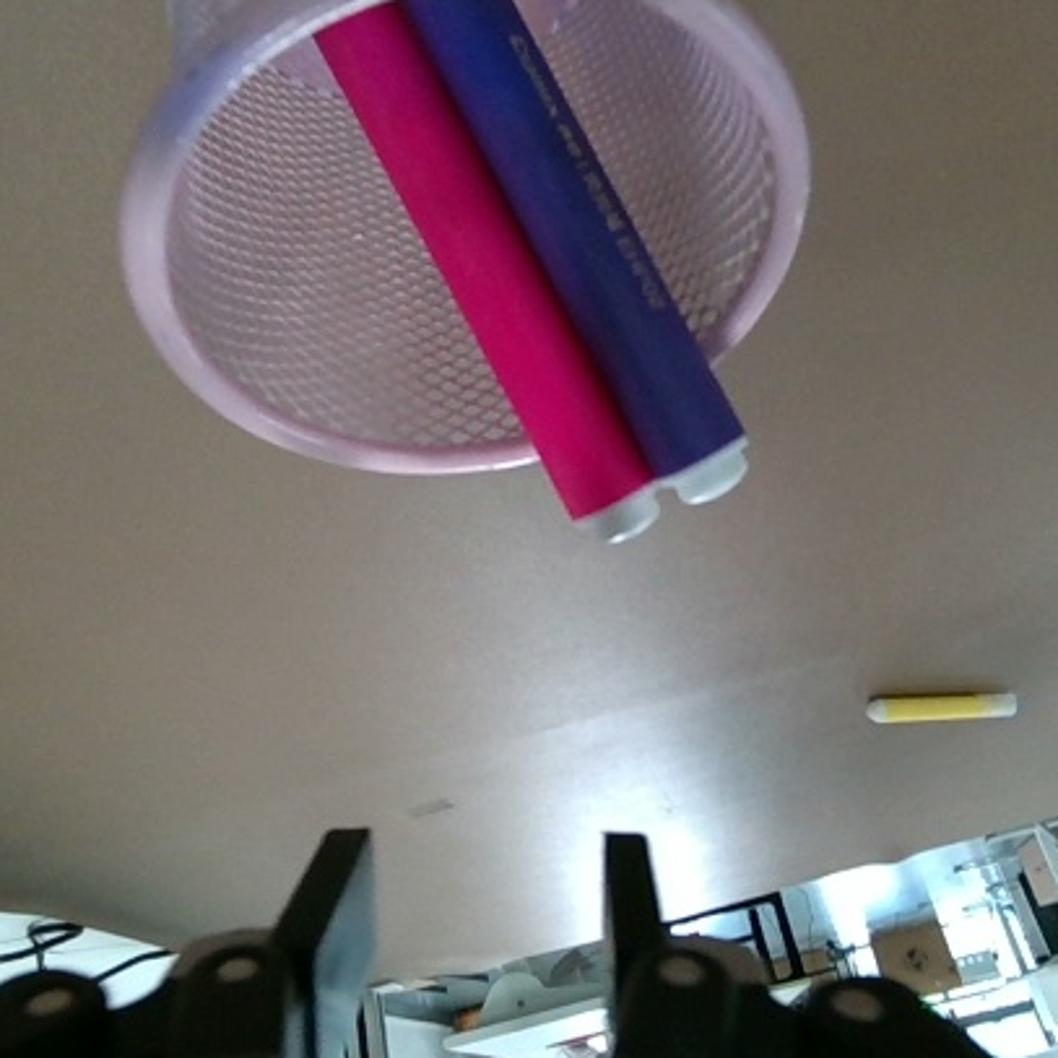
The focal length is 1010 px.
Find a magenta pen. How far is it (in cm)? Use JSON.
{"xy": [487, 266], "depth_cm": 14.0}
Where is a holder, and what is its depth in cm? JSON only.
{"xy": [217, 326], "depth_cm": 14.5}
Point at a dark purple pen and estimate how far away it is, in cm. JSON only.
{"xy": [591, 227], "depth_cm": 14.0}
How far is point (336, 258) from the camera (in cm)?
17.3
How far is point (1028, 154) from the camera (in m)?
0.27
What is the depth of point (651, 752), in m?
0.65
